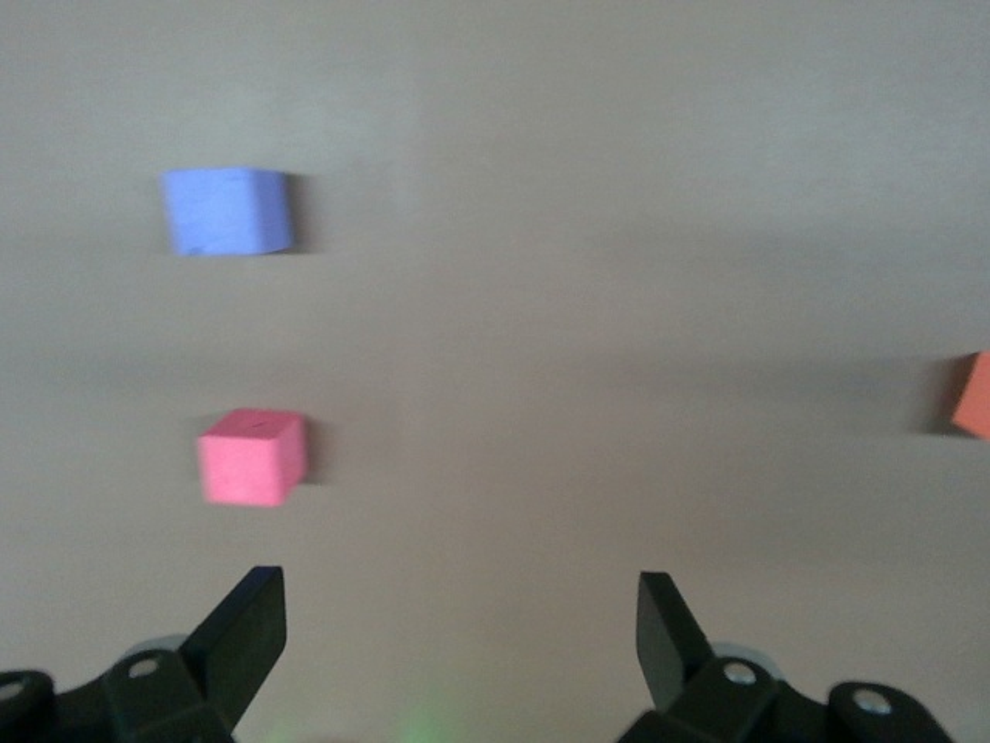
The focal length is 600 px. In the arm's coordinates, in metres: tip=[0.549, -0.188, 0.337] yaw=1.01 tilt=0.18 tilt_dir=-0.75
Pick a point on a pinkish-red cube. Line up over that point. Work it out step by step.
Pinkish-red cube: pixel (251, 458)
Spot straight below the gripper: (501, 343)
Error right in the picture ≈ -0.199 m
Error up in the picture ≈ -0.081 m
Picture right, in the arm's axes = (cos(yaw), sin(yaw)) = (cos(1.01), sin(1.01)) = (0.532, 0.847)
Picture up, in the arm's axes = (-sin(yaw), cos(yaw)) = (-0.847, 0.532)
Move = error right · picture right + error up · picture up = -0.199 · (0.532, 0.847) + (-0.081) · (-0.847, 0.532) = (-0.037, -0.212) m
Target = tip + move = (0.549, -0.188) + (-0.037, -0.212) = (0.512, -0.400) m
Distance to move = √((-0.037)² + (-0.212)²) = 0.215 m
Lined up to begin with (within 0.02 m)? 0.215 ≥ 0.02, so no
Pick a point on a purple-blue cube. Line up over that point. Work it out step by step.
Purple-blue cube: pixel (228, 212)
Spot straight below the gripper: (501, 343)
Error right in the picture ≈ -0.187 m
Error up in the picture ≈ 0.108 m
Picture right, in the arm's axes = (cos(yaw), sin(yaw)) = (cos(1.01), sin(1.01)) = (0.532, 0.847)
Picture up, in the arm's axes = (-sin(yaw), cos(yaw)) = (-0.847, 0.532)
Move = error right · picture right + error up · picture up = -0.187 · (0.532, 0.847) + 0.108 · (-0.847, 0.532) = (-0.191, -0.101) m
Target = tip + move = (0.549, -0.188) + (-0.191, -0.101) = (0.358, -0.289) m
Distance to move = √((-0.191)² + (-0.101)²) = 0.216 m
Lined up to begin with (within 0.02 m)? 0.216 ≥ 0.02, so no
